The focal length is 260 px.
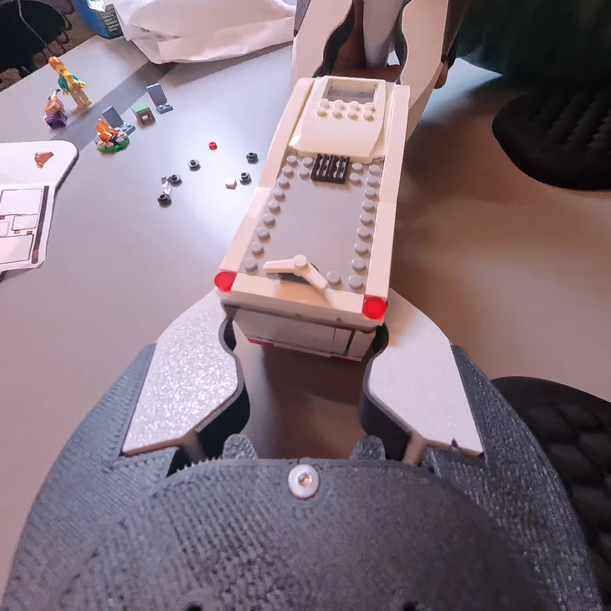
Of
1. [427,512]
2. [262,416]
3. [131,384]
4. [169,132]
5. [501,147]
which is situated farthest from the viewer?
[169,132]

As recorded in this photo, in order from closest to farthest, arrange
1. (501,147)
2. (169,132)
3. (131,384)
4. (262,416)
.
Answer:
(131,384)
(262,416)
(501,147)
(169,132)

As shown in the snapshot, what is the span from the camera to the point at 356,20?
7.50 inches

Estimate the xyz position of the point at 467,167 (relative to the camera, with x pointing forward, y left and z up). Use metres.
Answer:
(0.236, -0.150, 0.127)

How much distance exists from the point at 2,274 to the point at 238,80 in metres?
0.331

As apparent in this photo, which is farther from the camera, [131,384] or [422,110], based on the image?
[422,110]

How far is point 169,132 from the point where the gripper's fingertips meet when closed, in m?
0.270

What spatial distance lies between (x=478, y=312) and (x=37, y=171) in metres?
0.406

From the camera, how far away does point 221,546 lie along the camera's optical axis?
0.136 feet

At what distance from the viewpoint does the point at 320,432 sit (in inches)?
5.54

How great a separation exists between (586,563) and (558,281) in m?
0.156

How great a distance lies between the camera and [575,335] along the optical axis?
0.160 meters

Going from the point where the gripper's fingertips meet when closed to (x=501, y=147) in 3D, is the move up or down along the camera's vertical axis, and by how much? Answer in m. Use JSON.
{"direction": "up", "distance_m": 0.144}

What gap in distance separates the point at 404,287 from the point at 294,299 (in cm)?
11.7

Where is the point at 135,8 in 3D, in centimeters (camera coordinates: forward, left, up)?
(32.3, 21.5, 37.5)

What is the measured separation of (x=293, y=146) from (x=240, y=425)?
12.6cm

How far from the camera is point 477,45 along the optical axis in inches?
9.79

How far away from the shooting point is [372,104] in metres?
0.134

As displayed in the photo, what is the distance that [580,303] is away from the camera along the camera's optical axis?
0.170m

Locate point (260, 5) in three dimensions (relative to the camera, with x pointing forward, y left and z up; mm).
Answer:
(364, 64, 425)

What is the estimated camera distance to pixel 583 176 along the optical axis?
210 millimetres

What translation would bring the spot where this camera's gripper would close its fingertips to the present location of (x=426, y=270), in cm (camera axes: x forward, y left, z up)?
(4.2, -8.9, 1.6)

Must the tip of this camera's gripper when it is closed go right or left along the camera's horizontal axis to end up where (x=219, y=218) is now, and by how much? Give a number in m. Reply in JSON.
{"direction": "left", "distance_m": 0.073}

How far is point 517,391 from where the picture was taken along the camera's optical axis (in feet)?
0.429

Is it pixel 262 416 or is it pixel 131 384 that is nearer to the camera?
pixel 131 384

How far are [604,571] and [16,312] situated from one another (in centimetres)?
34.4
